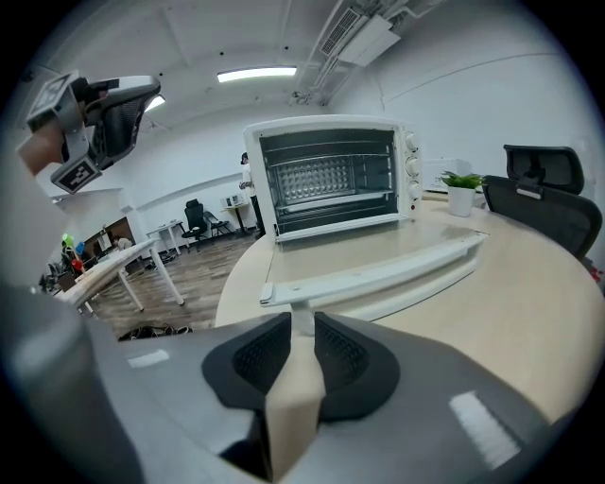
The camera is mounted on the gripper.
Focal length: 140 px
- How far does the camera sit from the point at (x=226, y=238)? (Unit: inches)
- The point at (x=226, y=238) sits about 132.1in away.
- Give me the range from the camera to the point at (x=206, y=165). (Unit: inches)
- Roughly 108.7in from the viewpoint.
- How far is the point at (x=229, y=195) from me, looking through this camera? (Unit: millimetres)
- Roughly 3206mm from the viewpoint.
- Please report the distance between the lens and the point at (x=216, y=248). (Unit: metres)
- Roughly 2.808m.
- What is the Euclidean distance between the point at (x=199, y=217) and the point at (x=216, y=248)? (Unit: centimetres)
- About 93.1cm apart.
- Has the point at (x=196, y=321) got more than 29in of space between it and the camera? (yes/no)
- yes
